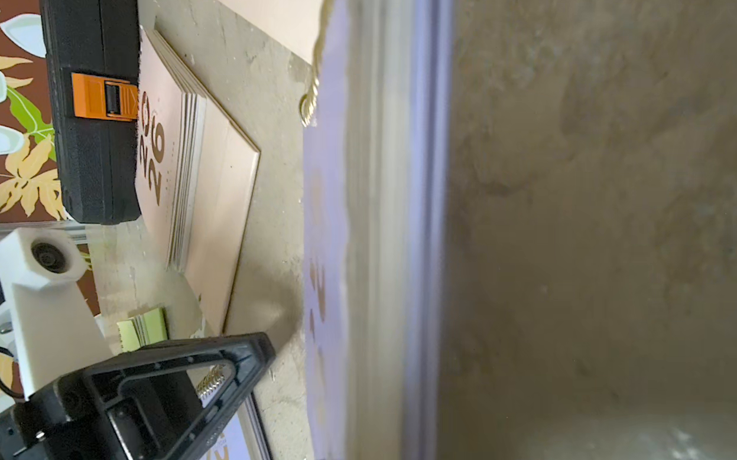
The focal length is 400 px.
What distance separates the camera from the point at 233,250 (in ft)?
0.91

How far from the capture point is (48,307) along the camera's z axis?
0.21 m

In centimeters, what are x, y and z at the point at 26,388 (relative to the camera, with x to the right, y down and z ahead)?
(-16.7, 7.3, 18.7)

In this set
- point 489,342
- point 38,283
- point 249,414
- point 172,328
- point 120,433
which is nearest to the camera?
point 489,342

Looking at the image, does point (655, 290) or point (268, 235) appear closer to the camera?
point (655, 290)

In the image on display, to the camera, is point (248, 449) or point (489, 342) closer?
point (489, 342)

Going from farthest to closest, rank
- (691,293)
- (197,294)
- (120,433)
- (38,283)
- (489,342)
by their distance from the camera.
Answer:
(197,294)
(38,283)
(120,433)
(489,342)
(691,293)

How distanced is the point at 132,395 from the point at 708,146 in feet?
0.75

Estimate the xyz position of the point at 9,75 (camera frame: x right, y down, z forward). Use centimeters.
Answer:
(-49.4, -19.6, 54.9)

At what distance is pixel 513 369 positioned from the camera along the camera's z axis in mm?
126

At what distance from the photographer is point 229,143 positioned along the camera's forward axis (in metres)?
0.26

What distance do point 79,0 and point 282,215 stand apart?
12.46 inches

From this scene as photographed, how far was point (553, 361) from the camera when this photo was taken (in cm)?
11.6

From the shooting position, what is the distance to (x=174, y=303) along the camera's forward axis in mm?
403

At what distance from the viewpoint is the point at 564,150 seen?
0.367 feet

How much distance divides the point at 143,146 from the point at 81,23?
0.388 ft

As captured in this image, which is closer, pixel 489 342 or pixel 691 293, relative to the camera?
pixel 691 293

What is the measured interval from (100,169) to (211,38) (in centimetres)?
21.8

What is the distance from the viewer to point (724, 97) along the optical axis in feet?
0.29

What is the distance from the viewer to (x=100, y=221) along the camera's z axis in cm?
42.4

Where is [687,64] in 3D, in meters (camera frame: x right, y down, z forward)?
(0.071, -0.034, 0.092)

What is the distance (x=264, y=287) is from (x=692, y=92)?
0.722 ft

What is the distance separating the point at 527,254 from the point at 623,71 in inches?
1.94
